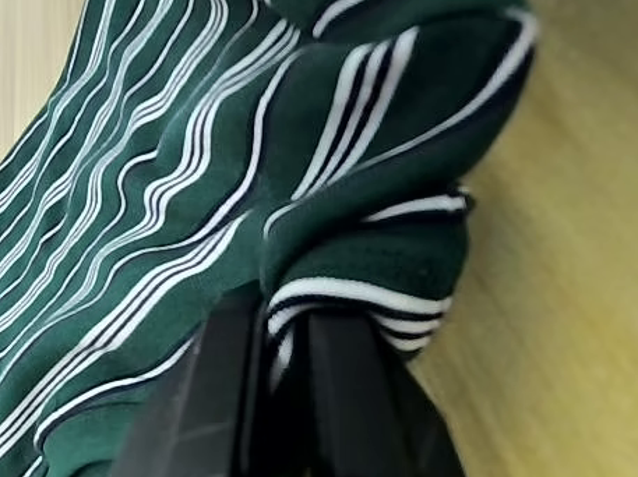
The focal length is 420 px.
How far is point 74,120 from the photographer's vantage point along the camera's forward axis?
21.1 cm

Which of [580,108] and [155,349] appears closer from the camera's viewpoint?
[580,108]

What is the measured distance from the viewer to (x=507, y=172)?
0.285 ft

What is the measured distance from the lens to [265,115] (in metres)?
0.11

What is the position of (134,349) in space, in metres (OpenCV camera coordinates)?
(-0.055, 0.033, 0.121)

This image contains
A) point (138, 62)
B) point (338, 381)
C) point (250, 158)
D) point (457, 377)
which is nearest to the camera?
point (338, 381)

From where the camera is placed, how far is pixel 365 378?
62 mm

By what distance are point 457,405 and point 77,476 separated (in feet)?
0.38

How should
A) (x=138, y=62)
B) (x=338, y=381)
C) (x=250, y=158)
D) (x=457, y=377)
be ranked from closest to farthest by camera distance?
(x=338, y=381) → (x=457, y=377) → (x=250, y=158) → (x=138, y=62)

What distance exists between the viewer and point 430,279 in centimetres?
7.6

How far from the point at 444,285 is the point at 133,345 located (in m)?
0.09

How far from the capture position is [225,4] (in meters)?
0.15

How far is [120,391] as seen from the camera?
11.8 cm

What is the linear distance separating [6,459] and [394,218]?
0.543 feet

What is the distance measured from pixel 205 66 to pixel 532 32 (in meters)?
0.11

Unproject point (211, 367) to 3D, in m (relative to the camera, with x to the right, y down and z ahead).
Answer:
(-0.016, 0.020, 0.062)

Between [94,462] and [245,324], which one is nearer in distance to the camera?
[245,324]

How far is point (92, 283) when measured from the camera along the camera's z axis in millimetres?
154

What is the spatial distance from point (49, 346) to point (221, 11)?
5.40 inches

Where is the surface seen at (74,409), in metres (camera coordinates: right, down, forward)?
(-0.077, 0.054, 0.126)

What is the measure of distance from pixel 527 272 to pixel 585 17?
51mm

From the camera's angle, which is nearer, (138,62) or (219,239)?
(219,239)

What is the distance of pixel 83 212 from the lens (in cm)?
18.2
